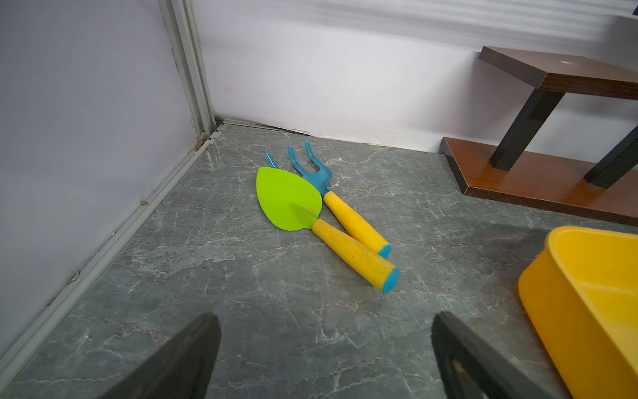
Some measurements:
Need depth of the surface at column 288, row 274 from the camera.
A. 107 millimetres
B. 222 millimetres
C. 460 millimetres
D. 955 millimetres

B.

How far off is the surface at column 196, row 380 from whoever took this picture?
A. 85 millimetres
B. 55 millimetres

A.

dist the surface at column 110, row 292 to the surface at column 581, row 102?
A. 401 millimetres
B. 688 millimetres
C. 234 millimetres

B.

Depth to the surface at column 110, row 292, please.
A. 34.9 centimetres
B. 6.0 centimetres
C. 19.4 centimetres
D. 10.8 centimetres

C.

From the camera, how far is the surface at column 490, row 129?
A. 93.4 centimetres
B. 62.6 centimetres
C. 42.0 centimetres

C.

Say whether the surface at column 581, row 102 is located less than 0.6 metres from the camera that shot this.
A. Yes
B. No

A.

